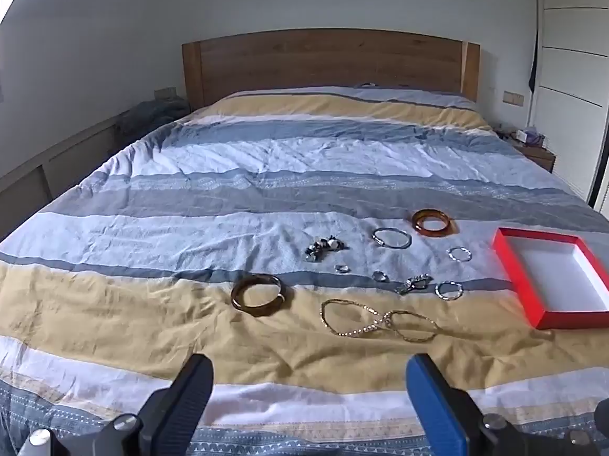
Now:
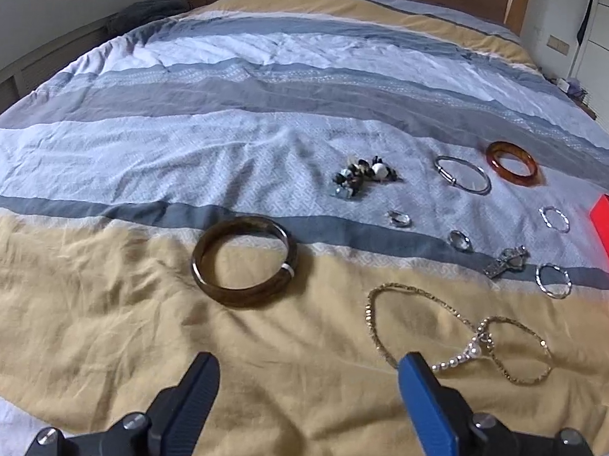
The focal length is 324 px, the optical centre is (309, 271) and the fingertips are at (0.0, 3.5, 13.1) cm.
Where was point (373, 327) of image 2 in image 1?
[323, 318]
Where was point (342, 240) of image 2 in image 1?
[309, 282]
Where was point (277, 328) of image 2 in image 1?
[276, 321]
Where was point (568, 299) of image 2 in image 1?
[460, 299]
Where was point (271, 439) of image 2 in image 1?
[275, 365]
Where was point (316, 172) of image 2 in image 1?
[295, 249]
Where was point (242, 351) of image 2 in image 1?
[260, 331]
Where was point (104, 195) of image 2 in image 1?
[169, 266]
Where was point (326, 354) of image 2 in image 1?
[300, 329]
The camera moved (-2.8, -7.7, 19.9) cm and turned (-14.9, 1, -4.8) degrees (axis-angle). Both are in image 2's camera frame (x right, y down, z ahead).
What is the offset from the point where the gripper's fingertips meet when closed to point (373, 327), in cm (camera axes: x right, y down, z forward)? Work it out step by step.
Same point in image 1: (323, 318)
Lens distortion: small
With the camera's turn undone = (323, 318) rotated by (14.9, -1, 4.8) degrees = (317, 234)
Disparity in y = 234 − 327 = -93 px
Pixels from centre = 234 − 271 = -37 px
Depth = (focal length × move down − pixels from centre × move ahead) ÷ disparity = (324 × (-7.7) − (-37) × 19.9) ÷ (-93) = (-2494.8 − (-736.3)) ÷ (-93) = -1758.5 ÷ (-93) = 18.9 cm
Right of the camera ≈ 3.8 cm
Down from the camera ≈ 3.4 cm
From the fingertips = (right, down, depth) − fingertips = (3.8, 3.4, 18.9) − (0.0, 3.5, 13.1) = (3.8, -0.1, 5.8) cm
Between the fingers? no
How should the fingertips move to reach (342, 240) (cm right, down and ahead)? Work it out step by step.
Same point in image 1: (309, 282)
Lens distortion: small
With the camera's turn undone = (309, 282) rotated by (14.9, -1, 4.8) degrees = (306, 196)
Disparity in y = 196 − 240 = -44 px
Pixels from centre = 196 − 271 = -75 px
Depth = (focal length × move down − pixels from centre × move ahead) ÷ disparity = (324 × (-7.7) − (-75) × 19.9) ÷ (-44) = (-2494.8 − (-1492.5)) ÷ (-44) = -1002.3 ÷ (-44) = 22.8 cm
Right of the camera = (x − centre x) × depth ÷ focal length = (342 − 309) × 22.8 ÷ 324 = 2.3 cm
Down from the camera = (y − centre y) × depth ÷ focal length = (240 − 271) × 22.8 ÷ 324 = -2.2 cm
From the fingertips = (right, down, depth) − fingertips = (2.3, -2.2, 22.8) − (0.0, 3.5, 13.1) = (2.3, -5.7, 9.7) cm
Between the fingers? no
